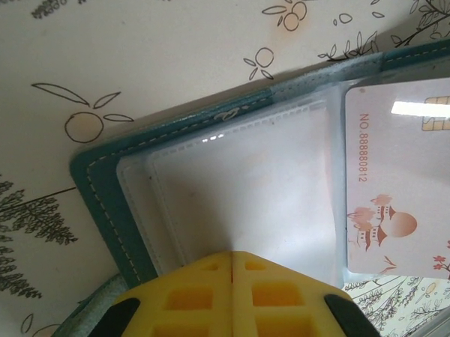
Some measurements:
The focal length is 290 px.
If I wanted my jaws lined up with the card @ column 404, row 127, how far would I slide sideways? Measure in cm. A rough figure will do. right 6 centimetres
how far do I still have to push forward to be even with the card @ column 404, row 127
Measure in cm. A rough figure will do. ~2 centimetres
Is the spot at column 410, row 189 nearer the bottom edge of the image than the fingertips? no
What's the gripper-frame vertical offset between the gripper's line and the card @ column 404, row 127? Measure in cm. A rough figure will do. up 4 centimetres
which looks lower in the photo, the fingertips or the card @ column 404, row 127 the fingertips
